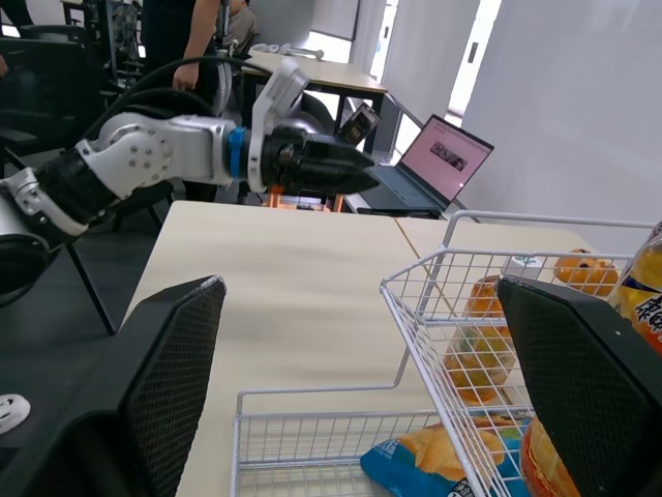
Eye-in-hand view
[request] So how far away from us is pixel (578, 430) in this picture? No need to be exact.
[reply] ~72 mm
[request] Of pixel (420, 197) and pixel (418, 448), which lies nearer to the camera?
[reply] Pixel (418, 448)
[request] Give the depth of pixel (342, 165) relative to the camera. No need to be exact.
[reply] ~374 mm
